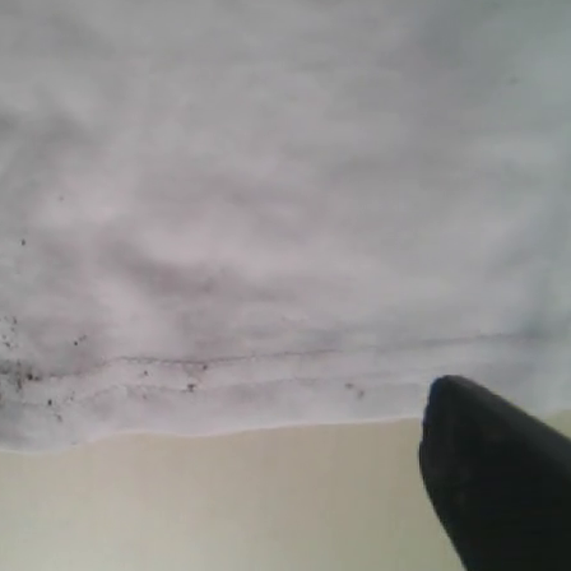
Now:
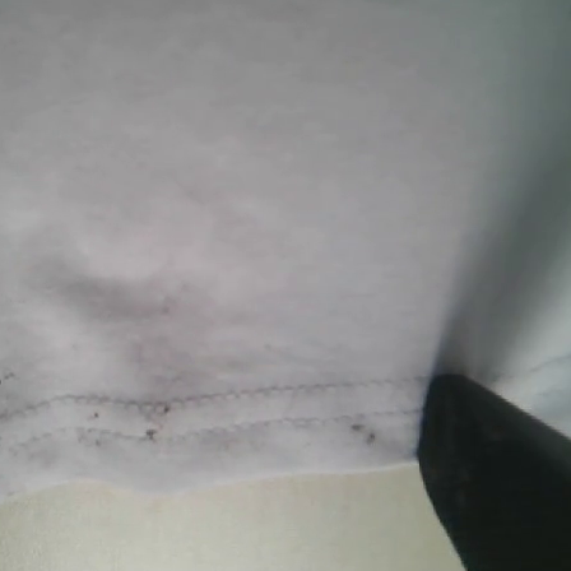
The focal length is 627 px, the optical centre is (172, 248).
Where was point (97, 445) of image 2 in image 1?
[145, 398]
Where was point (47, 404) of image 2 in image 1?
[108, 364]
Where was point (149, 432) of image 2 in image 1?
[190, 386]
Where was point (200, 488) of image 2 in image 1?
[225, 435]
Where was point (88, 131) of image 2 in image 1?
[161, 146]
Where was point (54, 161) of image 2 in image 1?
[132, 168]
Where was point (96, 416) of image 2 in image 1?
[145, 374]
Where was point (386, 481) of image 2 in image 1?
[370, 430]
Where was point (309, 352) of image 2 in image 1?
[316, 324]
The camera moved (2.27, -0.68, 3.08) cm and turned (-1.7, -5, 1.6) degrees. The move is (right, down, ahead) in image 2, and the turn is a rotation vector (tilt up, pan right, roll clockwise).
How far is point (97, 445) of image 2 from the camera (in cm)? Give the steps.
Same point in image 1: (145, 398)
Lens distortion: small
With the camera's turn undone = (145, 398) rotated by (1.7, 5, -1.6) degrees = (204, 378)
Disparity in x = 204 - 97 = 107 px
Pixels from centre = 204 - 172 = 32 px
Depth = (focal length * move right - pixels from centre * move ahead) / disparity = (627 * 2.27 - 32 * 3.08) / 107 = (1423.29 - 98.56) / 107 = 1324.73 / 107 = 12.4 cm
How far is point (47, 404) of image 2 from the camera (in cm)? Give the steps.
Same point in image 1: (108, 364)
Lens distortion: small
With the camera's turn undone = (108, 364) rotated by (1.7, 5, -1.6) degrees = (166, 345)
Disparity in x = 166 - 47 = 119 px
Pixels from centre = 166 - 172 = -6 px
Depth = (focal length * move right - pixels from centre * move ahead) / disparity = (627 * 2.27 - (-6) * 3.08) / 119 = (1423.29 - (-18.48)) / 119 = 1441.77 / 119 = 12.1 cm
